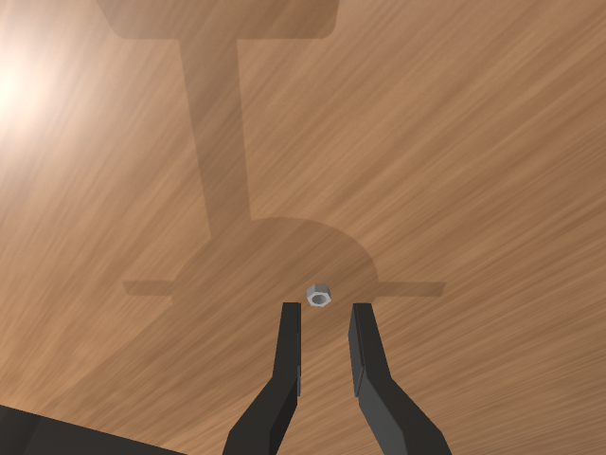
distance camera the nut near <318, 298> 0.171 m
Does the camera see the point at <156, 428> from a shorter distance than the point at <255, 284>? No
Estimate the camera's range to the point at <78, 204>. 0.138 m
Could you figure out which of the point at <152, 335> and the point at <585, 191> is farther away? The point at <152, 335>
